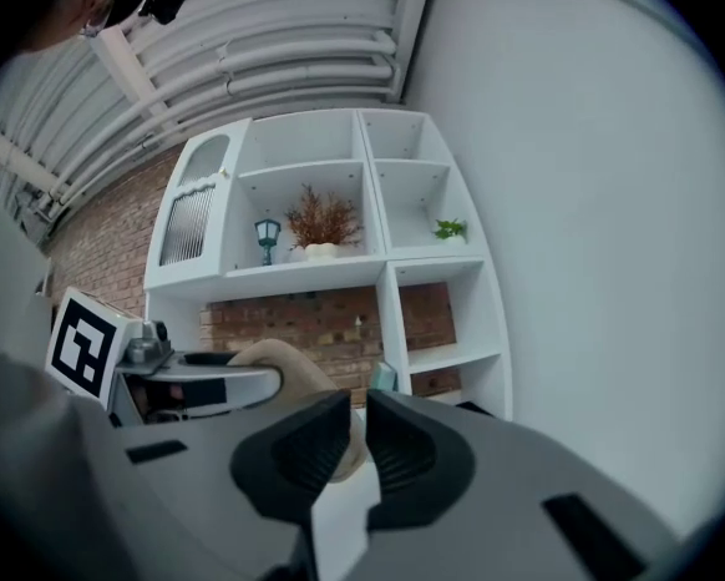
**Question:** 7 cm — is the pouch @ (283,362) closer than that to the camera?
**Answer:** No.

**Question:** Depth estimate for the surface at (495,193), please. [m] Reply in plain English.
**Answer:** The surface at (495,193) sits 0.477 m from the camera.

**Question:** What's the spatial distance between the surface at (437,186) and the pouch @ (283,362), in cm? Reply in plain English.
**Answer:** Straight-line distance, the surface at (437,186) to the pouch @ (283,362): 72.8 cm.

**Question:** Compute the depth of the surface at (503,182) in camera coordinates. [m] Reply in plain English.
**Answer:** From the viewpoint of this photo, the surface at (503,182) is 0.437 m away.

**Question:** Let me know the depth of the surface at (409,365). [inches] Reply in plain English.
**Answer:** From where the picture was taken, the surface at (409,365) is about 15.6 in away.

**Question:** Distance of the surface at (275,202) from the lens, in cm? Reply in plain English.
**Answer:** Along the camera's viewing axis, the surface at (275,202) is 59.6 cm out.

